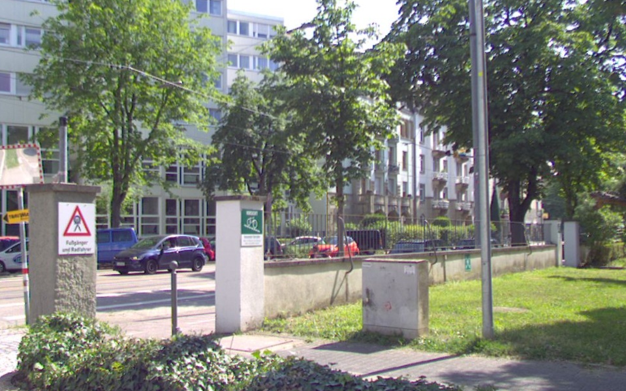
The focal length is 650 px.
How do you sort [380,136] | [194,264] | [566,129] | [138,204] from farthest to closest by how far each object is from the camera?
[138,204] → [566,129] → [194,264] → [380,136]

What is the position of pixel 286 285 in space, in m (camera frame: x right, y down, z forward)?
(-0.41, 1.33, 9.87)

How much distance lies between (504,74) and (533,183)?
742cm

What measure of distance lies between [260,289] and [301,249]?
4.77ft

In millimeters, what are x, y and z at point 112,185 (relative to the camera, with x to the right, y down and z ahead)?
(-12579, -596, 39772)

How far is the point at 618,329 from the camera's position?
27.8 ft

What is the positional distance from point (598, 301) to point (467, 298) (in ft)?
7.31

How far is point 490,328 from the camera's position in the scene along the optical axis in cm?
847

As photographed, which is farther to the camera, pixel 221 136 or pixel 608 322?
pixel 221 136

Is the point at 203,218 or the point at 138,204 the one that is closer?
the point at 138,204

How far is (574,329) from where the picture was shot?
839 centimetres

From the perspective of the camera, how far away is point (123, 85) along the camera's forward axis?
99.0ft

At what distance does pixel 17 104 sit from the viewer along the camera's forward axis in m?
36.7

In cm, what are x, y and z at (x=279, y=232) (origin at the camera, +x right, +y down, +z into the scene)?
(-53, 56, 997)

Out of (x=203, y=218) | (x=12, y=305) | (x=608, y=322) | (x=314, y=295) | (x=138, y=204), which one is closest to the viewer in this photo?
(x=608, y=322)

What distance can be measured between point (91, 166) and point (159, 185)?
14.6 ft

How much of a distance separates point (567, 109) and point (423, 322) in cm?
2976

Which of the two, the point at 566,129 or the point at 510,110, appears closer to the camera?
the point at 566,129

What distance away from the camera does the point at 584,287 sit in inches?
596

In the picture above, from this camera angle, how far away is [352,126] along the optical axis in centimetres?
2092

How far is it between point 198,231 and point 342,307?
1495 inches

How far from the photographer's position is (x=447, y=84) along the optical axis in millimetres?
31861

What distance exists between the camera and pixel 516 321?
30.1 ft
